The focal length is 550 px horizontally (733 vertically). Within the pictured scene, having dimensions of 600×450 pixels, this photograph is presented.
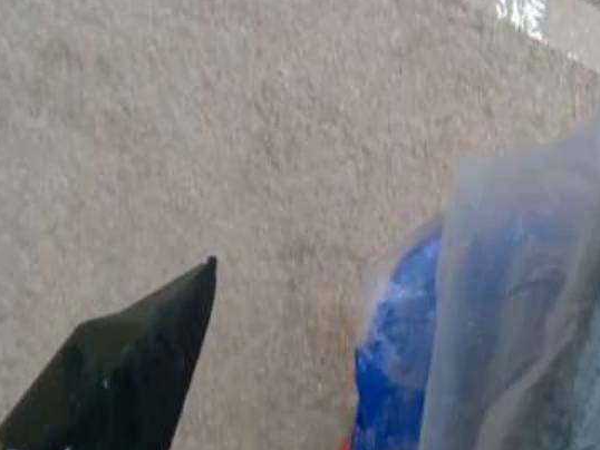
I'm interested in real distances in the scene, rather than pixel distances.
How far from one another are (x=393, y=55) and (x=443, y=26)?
41mm

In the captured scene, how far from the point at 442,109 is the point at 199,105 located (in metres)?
0.16

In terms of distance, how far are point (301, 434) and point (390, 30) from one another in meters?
0.21

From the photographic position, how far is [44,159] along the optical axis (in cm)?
33.2

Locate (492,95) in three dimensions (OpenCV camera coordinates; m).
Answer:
(0.135, -0.069, 0.373)

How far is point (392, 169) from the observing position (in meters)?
0.36

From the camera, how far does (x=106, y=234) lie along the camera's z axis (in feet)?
1.08

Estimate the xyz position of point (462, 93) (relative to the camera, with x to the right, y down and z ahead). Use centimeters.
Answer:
(11.3, -6.9, 37.3)

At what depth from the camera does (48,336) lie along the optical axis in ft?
1.03

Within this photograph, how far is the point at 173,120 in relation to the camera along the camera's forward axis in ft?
1.14

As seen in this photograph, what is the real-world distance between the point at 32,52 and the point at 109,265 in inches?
3.96

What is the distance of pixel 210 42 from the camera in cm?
35.9

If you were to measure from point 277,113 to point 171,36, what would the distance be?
7.1cm

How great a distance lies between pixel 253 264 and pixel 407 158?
11.4cm

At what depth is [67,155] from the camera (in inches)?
13.18

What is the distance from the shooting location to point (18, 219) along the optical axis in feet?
1.06

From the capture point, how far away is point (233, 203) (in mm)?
342

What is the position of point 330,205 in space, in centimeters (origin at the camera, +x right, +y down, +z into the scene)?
(2.1, -0.9, 34.9)
